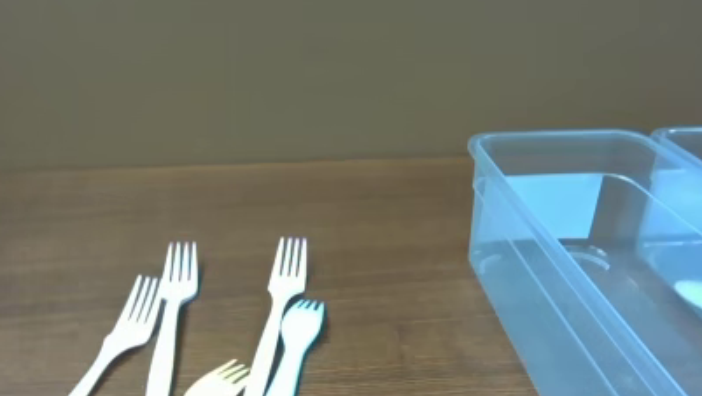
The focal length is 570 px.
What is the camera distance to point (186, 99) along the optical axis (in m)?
0.58

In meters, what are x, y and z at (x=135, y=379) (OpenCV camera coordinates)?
(-0.131, 0.110, 0.330)

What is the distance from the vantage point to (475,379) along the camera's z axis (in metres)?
0.34

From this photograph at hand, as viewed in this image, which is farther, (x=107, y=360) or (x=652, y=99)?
(x=652, y=99)

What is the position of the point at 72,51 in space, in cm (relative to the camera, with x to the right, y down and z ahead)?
(-27.3, -14.3, 54.2)

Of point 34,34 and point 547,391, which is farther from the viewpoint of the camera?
point 34,34

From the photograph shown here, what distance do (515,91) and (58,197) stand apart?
1.574ft

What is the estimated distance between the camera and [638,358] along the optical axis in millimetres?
222

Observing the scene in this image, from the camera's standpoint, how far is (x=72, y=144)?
58.4 cm

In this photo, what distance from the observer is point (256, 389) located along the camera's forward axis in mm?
323

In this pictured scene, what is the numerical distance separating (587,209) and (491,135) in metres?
0.10

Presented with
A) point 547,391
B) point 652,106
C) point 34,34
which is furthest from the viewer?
point 652,106

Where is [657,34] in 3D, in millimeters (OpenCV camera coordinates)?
(308, -164, 607)

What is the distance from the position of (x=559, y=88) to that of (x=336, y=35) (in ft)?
0.80

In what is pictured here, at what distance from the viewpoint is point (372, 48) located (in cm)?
57.8

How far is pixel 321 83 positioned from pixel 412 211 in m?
0.17

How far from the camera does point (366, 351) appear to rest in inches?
14.15

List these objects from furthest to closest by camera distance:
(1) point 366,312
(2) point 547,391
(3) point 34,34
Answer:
(3) point 34,34 > (1) point 366,312 > (2) point 547,391

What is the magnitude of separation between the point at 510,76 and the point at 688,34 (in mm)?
182

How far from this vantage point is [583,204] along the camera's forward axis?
44.9 cm

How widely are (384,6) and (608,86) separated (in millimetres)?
257

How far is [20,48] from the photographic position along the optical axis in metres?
0.53
